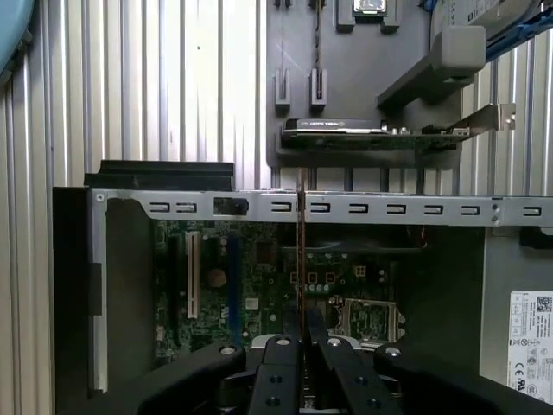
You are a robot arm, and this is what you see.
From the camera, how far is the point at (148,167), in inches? 8.7 in
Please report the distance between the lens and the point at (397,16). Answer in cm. 34.2 cm
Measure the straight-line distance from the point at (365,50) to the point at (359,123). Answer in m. 0.115 m
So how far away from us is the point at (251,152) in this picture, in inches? 14.2 in
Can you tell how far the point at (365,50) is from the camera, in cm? 35.1 cm
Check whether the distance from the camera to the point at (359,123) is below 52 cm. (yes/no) Yes
